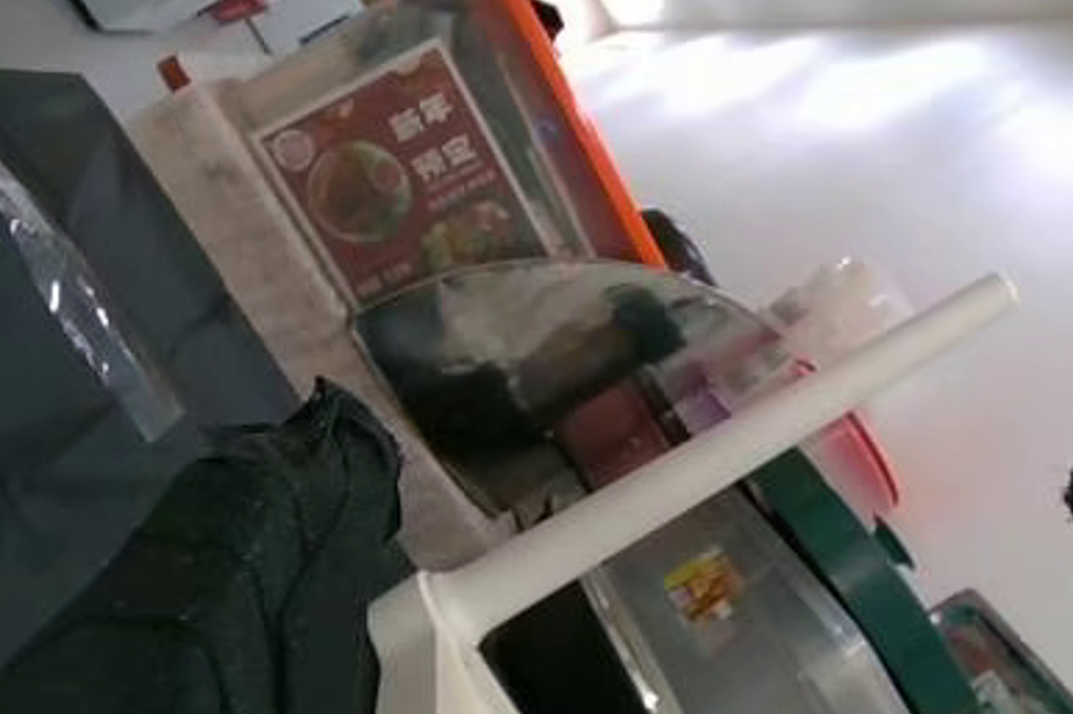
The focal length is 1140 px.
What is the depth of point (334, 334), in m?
1.008
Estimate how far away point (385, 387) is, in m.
1.028
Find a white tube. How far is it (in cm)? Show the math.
Pixel: (549, 554)
Edges: (448, 614), (1007, 309)
Apparent span = √((1007 − 448)² + (614 − 309)²) = 637 px
Real span ≈ 37.7 cm
Distance = focal length × real span ÷ apparent span = 1140 × 37.7 ÷ 637 = 67.5 cm
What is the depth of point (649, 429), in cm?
120.5
